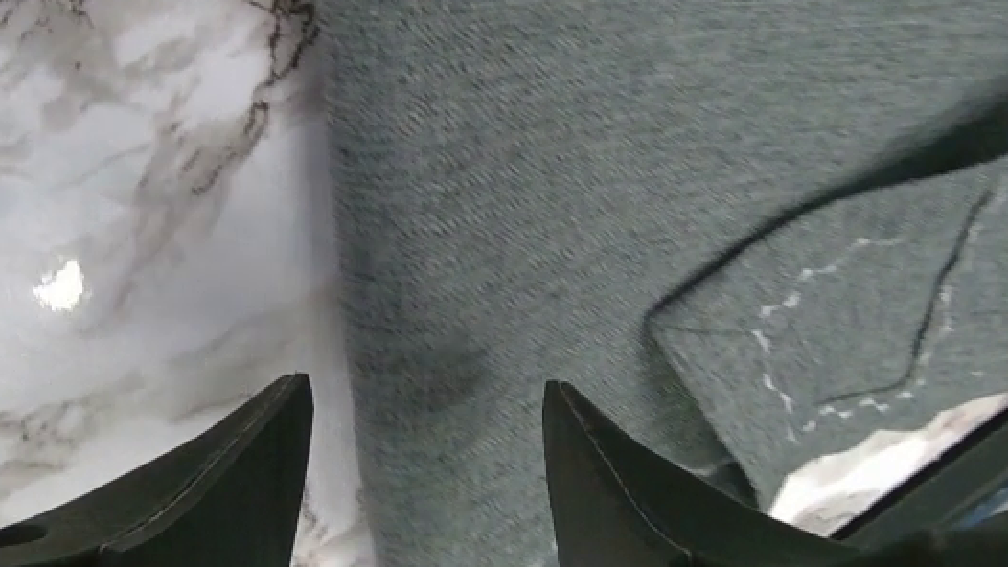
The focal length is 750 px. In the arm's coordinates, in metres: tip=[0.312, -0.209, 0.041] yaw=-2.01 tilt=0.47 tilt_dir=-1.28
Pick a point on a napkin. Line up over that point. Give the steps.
Napkin: at (604, 121)
Going straight down, the gripper lands at: (404, 360)
Gap right in the picture ≈ 0.047 m
Gap up in the picture ≈ 0.044 m
Picture right, in the arm's axes = (cos(yaw), sin(yaw)) = (cos(-2.01), sin(-2.01)) = (-0.425, -0.905)
Picture up, in the arm's axes = (-sin(yaw), cos(yaw)) = (0.905, -0.425)
Move = gap right × picture right + gap up × picture up = 0.047 × (-0.425, -0.905) + 0.044 × (0.905, -0.425) = (0.020, -0.061) m
New position = tip + move = (0.312, -0.209) + (0.020, -0.061) = (0.332, -0.270) m
Length of the move = √(0.020² + (-0.061)²) = 0.064 m
Already lined up (within 0.02 m)? 0.064 ≥ 0.02, so no
